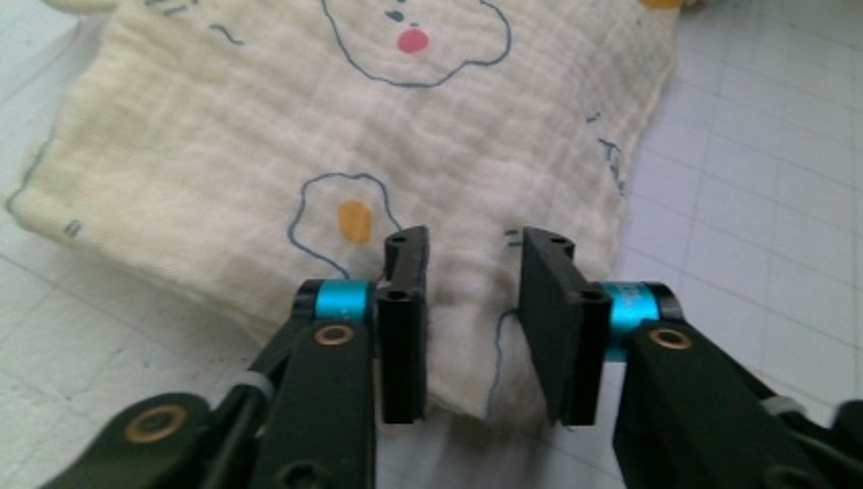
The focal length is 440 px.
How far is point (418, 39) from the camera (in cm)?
13.2
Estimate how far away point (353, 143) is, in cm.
10.5
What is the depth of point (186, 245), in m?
0.088
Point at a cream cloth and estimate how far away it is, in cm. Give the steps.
Position in the image: (306, 133)
Edge pixels: (104, 33), (619, 226)
Size in the image = √((619 - 104)² + (226 - 33)²) = 550 px
Real size ≈ 13.7 cm
Distance from the camera = focal length · real size / size in the image = 440 · 13.7 / 550 = 11.0 cm
